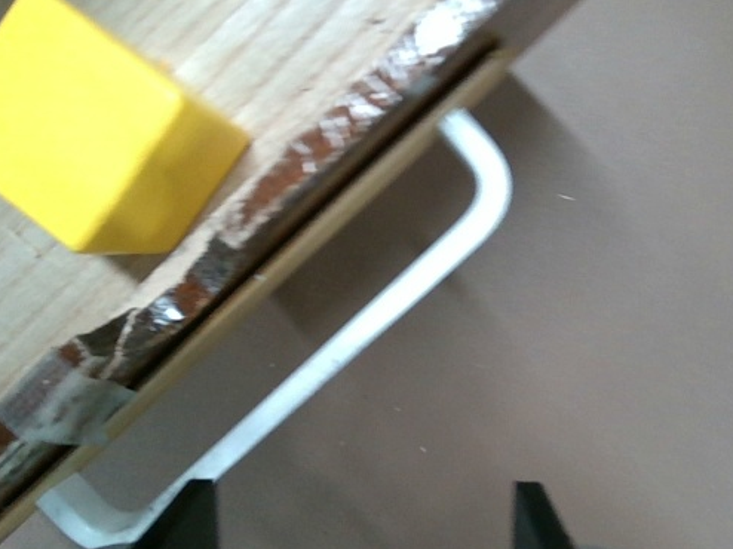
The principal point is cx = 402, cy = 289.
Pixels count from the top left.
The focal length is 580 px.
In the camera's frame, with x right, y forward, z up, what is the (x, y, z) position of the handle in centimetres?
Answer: [-1.0, 16.1, -1.1]
